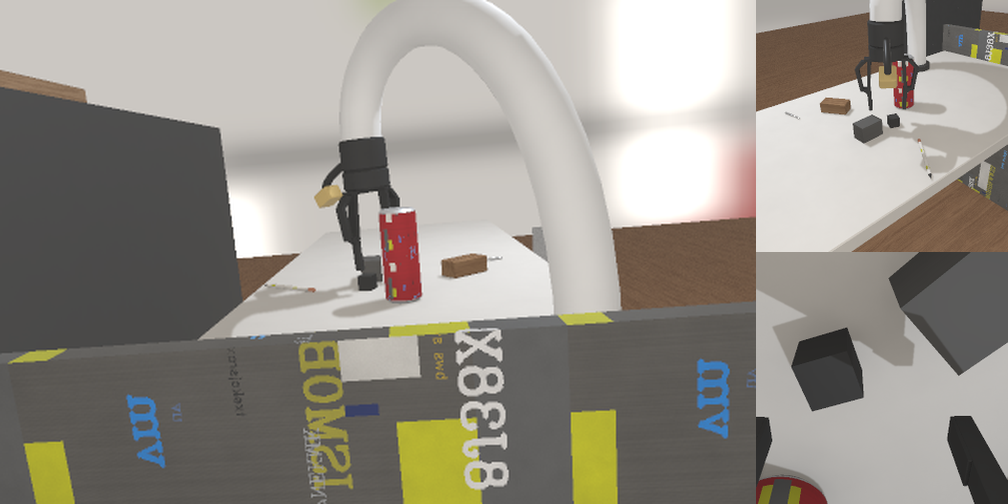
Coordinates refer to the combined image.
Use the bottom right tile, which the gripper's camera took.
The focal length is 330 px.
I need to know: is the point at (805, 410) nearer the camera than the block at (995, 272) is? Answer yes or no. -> No
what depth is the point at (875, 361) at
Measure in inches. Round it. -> I'd estimate 6 inches.
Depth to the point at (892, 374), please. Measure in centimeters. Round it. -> 17 centimeters.
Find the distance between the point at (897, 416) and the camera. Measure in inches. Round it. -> Approximately 7 inches.
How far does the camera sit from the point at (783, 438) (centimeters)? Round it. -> 18 centimeters, roughly.
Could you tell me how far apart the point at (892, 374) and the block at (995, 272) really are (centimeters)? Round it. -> They're about 7 centimeters apart.
